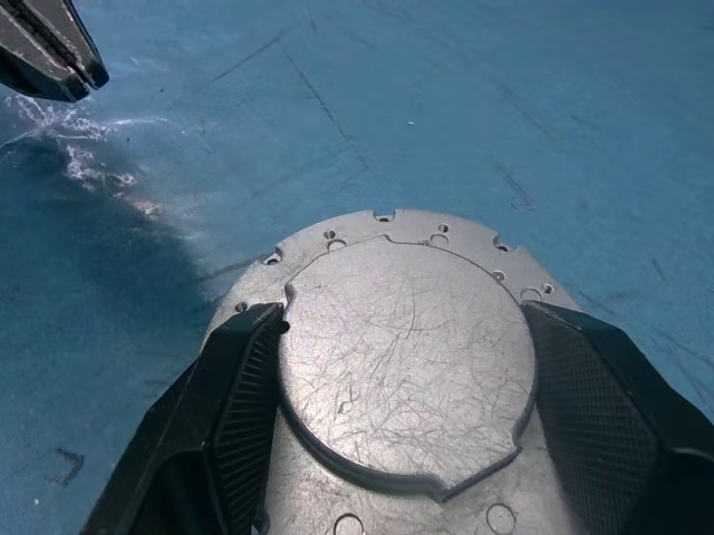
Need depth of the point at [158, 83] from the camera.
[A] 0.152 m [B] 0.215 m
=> [B] 0.215 m
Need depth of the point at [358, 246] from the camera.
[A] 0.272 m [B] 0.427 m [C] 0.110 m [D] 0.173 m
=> [C] 0.110 m
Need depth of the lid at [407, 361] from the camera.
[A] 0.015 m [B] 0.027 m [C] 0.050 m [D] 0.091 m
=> [D] 0.091 m
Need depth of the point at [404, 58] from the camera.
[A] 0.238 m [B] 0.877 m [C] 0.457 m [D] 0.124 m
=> [A] 0.238 m
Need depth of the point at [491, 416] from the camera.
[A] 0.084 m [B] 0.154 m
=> [A] 0.084 m
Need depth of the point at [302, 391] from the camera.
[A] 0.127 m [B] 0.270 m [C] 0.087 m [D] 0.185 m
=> [C] 0.087 m
